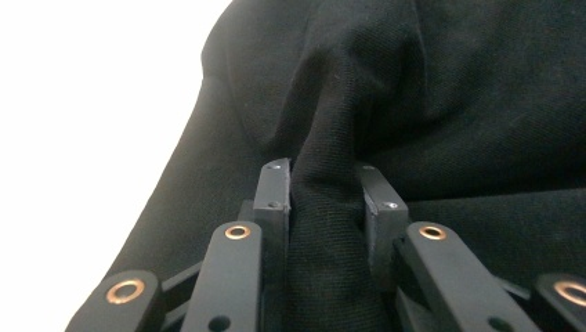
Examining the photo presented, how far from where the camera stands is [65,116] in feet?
0.603

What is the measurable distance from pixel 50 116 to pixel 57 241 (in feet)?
0.306

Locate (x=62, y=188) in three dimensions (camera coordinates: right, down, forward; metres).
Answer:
(-0.118, 0.012, 0.153)

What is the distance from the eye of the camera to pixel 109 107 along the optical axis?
0.178 meters

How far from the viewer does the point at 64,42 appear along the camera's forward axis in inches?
9.20

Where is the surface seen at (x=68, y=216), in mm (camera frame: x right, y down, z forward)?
(-108, 24, 143)

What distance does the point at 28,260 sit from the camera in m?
0.135

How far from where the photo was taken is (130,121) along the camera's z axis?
0.168m

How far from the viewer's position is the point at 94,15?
24.5cm

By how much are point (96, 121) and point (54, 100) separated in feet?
0.162

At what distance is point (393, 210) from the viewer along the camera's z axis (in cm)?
7.3

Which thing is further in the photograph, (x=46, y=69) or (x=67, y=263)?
(x=46, y=69)

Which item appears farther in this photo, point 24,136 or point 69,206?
point 24,136

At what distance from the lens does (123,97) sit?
0.592ft

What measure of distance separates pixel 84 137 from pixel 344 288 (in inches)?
6.67

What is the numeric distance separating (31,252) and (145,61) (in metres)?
0.125

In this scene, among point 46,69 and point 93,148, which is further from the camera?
point 46,69
